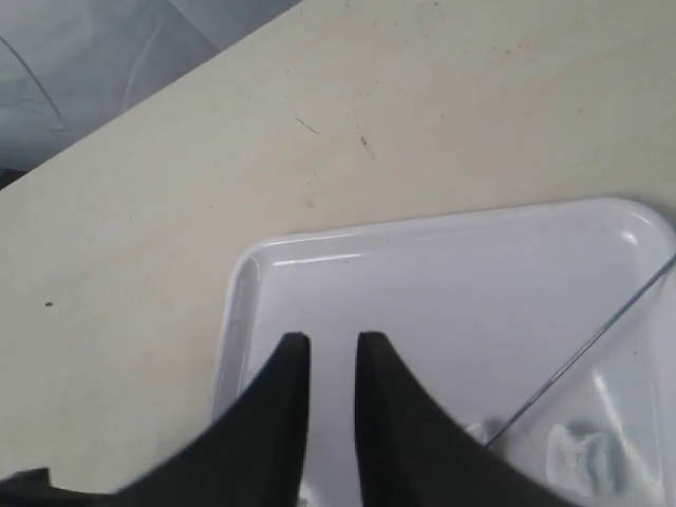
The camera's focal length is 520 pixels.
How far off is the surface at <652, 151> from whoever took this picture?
Close to 27.6 centimeters.

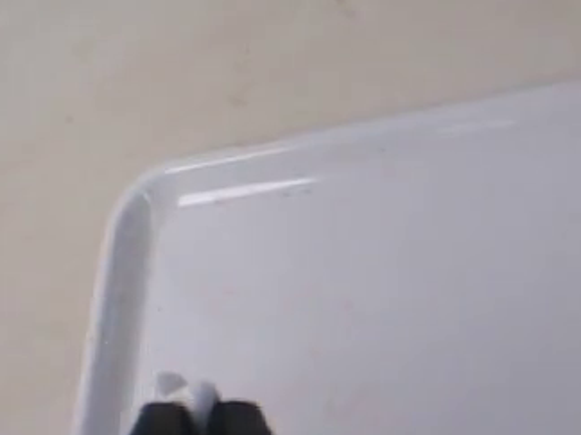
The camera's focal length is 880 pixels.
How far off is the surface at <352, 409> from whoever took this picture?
Close to 28.4 centimeters.

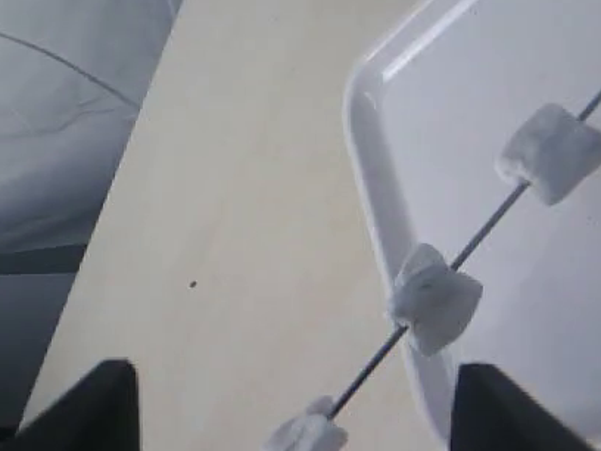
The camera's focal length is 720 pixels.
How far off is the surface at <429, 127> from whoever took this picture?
Close to 32.2 centimeters.

